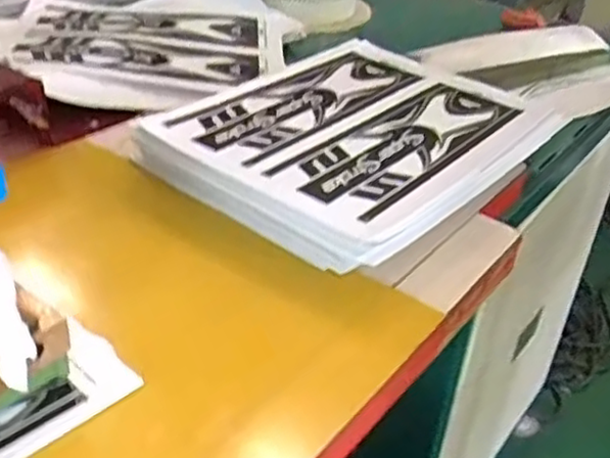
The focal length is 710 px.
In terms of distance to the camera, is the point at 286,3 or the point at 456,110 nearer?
the point at 456,110

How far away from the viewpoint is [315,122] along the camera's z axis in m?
0.605

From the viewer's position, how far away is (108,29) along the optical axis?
843 millimetres

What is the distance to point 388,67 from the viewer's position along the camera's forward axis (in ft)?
2.400

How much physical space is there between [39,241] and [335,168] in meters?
0.228

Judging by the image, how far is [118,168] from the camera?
2.023 ft

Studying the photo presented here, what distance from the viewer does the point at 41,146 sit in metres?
0.650

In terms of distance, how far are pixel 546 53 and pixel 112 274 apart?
68.5 centimetres

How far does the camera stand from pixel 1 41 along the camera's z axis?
78.9cm

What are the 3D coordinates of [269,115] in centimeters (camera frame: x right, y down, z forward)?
(-3.1, -9.8, 61.0)

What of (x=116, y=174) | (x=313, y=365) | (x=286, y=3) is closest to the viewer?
(x=313, y=365)

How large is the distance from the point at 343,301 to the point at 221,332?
0.279 ft

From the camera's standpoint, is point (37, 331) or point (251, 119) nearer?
point (37, 331)

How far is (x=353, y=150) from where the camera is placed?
567mm

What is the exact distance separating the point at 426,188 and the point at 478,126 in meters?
0.134

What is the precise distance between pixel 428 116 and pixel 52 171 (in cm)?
33.3

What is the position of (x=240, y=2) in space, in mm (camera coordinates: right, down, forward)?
(-86, -303, 952)

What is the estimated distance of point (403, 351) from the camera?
0.450 meters

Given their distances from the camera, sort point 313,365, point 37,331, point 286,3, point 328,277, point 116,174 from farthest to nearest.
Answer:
point 286,3
point 116,174
point 328,277
point 313,365
point 37,331

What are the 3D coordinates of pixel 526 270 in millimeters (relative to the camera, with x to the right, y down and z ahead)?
(285, 53, 911)

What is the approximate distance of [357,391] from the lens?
1.406ft

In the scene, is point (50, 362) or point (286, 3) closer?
point (50, 362)

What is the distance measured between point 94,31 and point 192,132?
0.344 metres
